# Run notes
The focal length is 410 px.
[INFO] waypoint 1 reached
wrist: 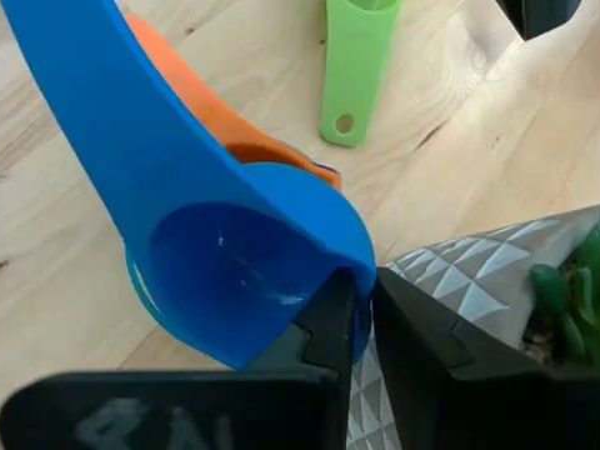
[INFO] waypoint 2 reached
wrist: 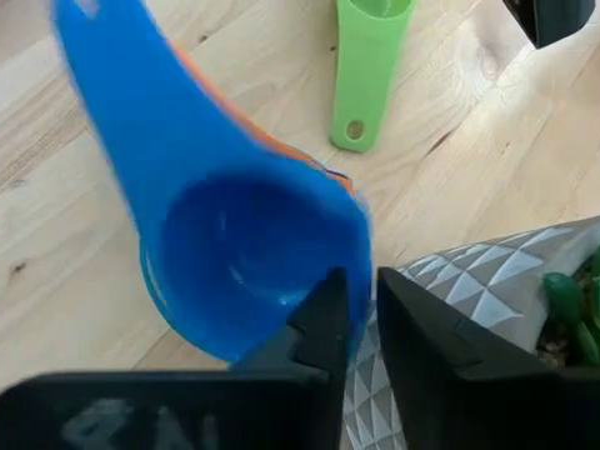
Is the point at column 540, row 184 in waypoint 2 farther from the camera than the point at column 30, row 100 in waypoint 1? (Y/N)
Y

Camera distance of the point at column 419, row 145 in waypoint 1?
24.6 cm

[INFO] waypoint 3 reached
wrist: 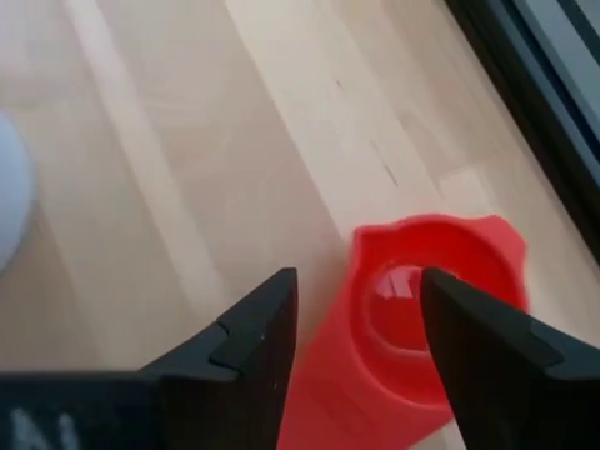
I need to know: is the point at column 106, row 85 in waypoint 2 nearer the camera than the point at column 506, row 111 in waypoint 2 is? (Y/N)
Y

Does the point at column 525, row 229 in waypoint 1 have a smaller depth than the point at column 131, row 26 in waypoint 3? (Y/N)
Y

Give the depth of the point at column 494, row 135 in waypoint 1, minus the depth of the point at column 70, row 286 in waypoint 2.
8.4 cm

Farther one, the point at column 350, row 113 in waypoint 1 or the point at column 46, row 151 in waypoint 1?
the point at column 350, row 113 in waypoint 1

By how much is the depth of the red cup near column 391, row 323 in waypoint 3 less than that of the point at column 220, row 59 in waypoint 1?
8.2 cm

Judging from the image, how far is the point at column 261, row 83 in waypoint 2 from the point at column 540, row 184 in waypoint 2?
19.4 cm

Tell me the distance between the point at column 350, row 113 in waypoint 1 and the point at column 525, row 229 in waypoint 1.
13.3 cm

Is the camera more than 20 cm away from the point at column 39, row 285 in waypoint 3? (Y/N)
N

